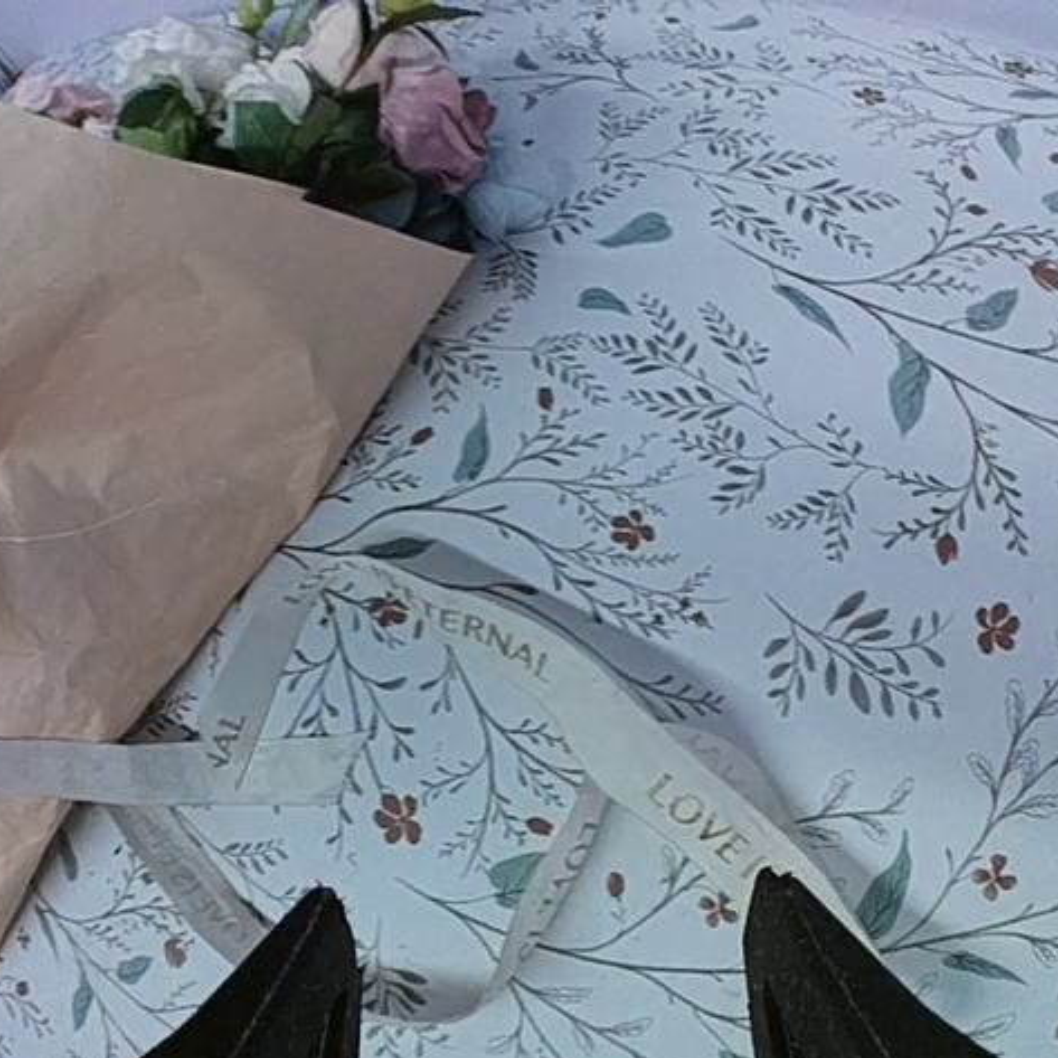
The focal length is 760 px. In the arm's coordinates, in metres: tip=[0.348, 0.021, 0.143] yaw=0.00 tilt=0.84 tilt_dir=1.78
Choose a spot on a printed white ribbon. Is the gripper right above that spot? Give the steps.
Printed white ribbon: at (640, 770)
Where the gripper would land: (655, 860)
Offset right in the picture: about -0.002 m
Offset up in the picture: about 0.028 m
Picture right, in the arm's axes = (cos(yaw), sin(yaw)) = (cos(0.00), sin(0.00)) = (1.000, 0.000)
Picture up, in the arm's axes = (-sin(yaw), cos(yaw)) = (0.000, 1.000)
Move = offset right * picture right + offset up * picture up = -0.002 * (1.000, 0.000) + 0.028 * (0.000, 1.000) = (-0.002, 0.028) m
Target = tip + move = (0.348, 0.021) + (-0.002, 0.028) = (0.346, 0.049) m
Length of the move = sqrt((-0.002)^2 + 0.028^2) = 0.028 m
Lined up (within 0.02 m)? 0.028 >= 0.02, so no
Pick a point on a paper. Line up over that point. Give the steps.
Paper: at (124, 352)
Where the gripper would land: (655, 860)
Offset right in the picture: about -0.147 m
Offset up in the picture: about 0.150 m
Picture right, in the arm's axes = (cos(yaw), sin(yaw)) = (cos(0.00), sin(0.00)) = (1.000, 0.000)
Picture up, in the arm's axes = (-sin(yaw), cos(yaw)) = (0.000, 1.000)
Move = offset right * picture right + offset up * picture up = -0.147 * (1.000, 0.000) + 0.150 * (0.000, 1.000) = (-0.147, 0.150) m
Target = tip + move = (0.348, 0.021) + (-0.147, 0.150) = (0.201, 0.171) m
Length of the move = sqrt((-0.147)^2 + 0.150^2) = 0.210 m
Lined up already (within 0.02 m)? 0.210 >= 0.02, so no
